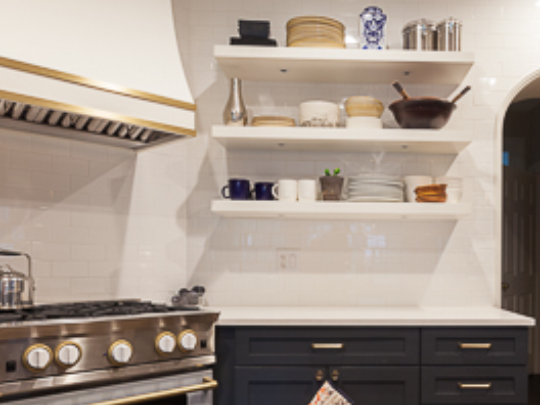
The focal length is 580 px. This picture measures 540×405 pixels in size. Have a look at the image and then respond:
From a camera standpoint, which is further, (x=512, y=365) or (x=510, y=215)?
(x=510, y=215)

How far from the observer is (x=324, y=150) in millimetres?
3196

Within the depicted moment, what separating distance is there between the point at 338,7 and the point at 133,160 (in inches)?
54.1

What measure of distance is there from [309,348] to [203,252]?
993mm

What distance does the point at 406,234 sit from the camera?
124 inches

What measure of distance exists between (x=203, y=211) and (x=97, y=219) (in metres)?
0.53

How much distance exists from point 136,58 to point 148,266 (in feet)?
3.46

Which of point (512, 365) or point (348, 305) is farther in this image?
point (348, 305)

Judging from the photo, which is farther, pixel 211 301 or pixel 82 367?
pixel 211 301

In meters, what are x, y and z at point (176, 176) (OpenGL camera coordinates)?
(-0.47, 0.12, -3.24)

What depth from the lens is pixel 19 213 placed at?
2.82 metres

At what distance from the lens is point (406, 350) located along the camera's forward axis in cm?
240

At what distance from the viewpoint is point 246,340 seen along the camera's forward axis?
98.4 inches

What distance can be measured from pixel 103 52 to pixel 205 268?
1.21m

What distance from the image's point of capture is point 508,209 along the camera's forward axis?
5.27 meters

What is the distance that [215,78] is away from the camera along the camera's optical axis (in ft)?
10.9

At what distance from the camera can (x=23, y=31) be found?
2360mm

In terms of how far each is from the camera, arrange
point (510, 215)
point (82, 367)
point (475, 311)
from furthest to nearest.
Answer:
point (510, 215)
point (475, 311)
point (82, 367)

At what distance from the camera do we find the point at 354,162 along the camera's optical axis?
3193 mm

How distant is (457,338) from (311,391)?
671 mm

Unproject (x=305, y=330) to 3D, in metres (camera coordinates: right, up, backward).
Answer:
(0.16, -0.55, -2.47)

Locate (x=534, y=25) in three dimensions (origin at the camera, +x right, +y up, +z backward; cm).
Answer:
(149, 99, -320)

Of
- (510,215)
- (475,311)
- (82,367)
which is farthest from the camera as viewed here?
(510,215)
